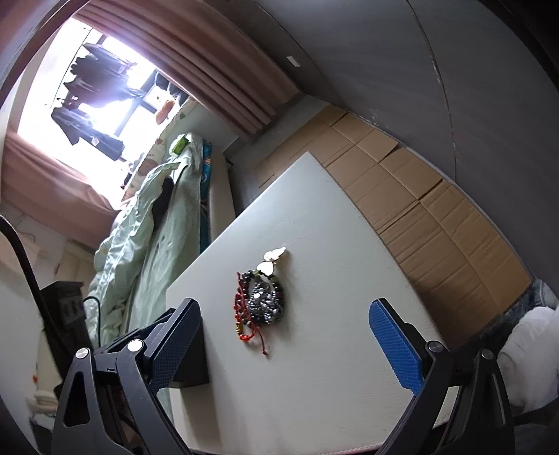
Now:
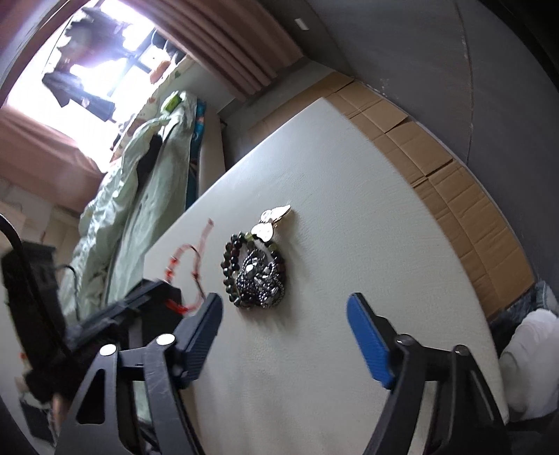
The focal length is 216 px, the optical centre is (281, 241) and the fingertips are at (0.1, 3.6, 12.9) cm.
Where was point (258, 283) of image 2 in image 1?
[263, 306]
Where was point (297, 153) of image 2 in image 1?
[290, 204]
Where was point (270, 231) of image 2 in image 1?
[271, 267]
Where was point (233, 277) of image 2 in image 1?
[245, 303]
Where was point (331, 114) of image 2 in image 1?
[315, 168]
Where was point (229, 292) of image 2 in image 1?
[242, 318]
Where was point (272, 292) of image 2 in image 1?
[274, 312]
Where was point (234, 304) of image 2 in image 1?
[247, 326]
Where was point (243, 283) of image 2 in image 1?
[252, 307]
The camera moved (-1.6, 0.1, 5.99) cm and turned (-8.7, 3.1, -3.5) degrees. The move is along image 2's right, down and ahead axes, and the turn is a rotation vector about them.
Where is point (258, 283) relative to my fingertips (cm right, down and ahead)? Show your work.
In image 1: (263, 306)
Lens distortion: too large to triangulate
Depth by eye: about 17.3 cm
Right of the camera = (x - centre x) * depth / focal length = (258 - 281) * 17.3 / 216 = -1.8 cm
Down from the camera = (y - centre y) * depth / focal length = (283 - 241) * 17.3 / 216 = 3.4 cm
From the fingertips = (right, down, depth) - fingertips = (-1.8, 3.4, 17.3) - (0.1, 3.6, 12.9) = (-1.9, -0.2, 4.4) cm
Would the fingertips close on that exact spot? no
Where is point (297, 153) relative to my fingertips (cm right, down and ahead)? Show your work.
In image 1: (290, 204)
Lens distortion: too large to triangulate
Depth by eye: about 21.2 cm
Right of the camera: about 1.7 cm
Down from the camera: about -9.2 cm
From the fingertips = (right, down, depth) - fingertips = (1.7, -9.2, 21.2) - (0.1, 3.6, 12.9) = (1.6, -12.8, 8.3) cm
Would the fingertips close on that exact spot? no
